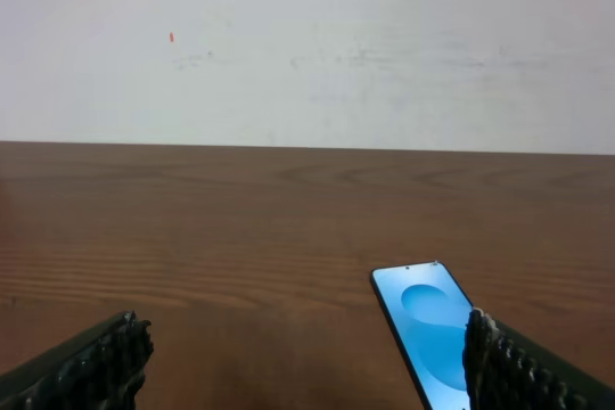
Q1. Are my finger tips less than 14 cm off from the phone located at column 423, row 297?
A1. no

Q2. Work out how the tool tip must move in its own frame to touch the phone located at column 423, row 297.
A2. right by 9.8 cm; down by 14.1 cm; forward by 18.2 cm

